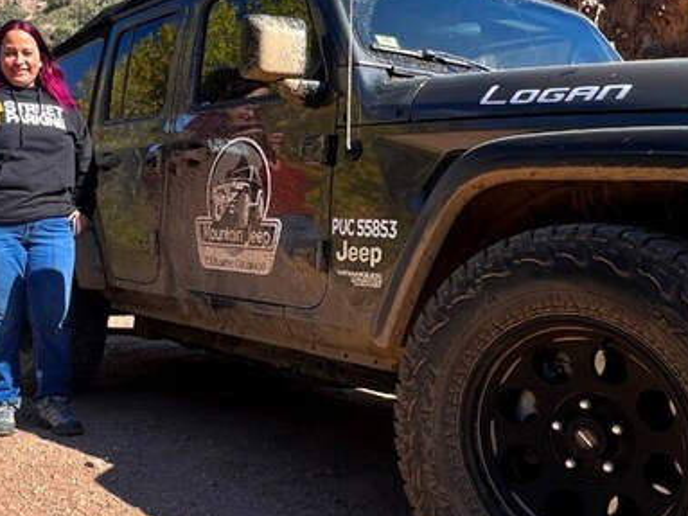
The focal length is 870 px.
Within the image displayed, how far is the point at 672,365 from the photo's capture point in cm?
191

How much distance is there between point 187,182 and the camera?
3.33 m

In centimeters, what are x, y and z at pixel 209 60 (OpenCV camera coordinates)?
(-55, -80, 345)

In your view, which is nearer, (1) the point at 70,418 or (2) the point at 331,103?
(2) the point at 331,103

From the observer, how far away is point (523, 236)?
216 cm

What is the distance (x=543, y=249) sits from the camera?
208 centimetres

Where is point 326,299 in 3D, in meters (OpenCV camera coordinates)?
(-0.06, 0.13, 2.72)

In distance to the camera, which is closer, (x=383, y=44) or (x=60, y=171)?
(x=383, y=44)

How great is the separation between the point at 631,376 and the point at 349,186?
3.25 ft

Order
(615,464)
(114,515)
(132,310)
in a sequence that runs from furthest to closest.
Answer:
1. (132,310)
2. (114,515)
3. (615,464)

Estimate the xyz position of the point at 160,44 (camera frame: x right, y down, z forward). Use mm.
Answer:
(-821, -958, 3780)

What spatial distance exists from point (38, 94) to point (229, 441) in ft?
5.56

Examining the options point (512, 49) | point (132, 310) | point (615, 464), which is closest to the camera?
point (615, 464)

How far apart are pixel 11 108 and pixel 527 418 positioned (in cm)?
249

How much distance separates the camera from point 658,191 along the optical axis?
2148 mm

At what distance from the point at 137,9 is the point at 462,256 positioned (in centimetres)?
231

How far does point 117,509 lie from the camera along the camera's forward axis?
107 inches

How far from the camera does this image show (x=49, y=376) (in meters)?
3.65

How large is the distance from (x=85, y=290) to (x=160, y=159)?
1044 mm

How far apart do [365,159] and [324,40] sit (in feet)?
1.58

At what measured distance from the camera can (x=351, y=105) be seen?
2675mm

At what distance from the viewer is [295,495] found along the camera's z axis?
2991mm
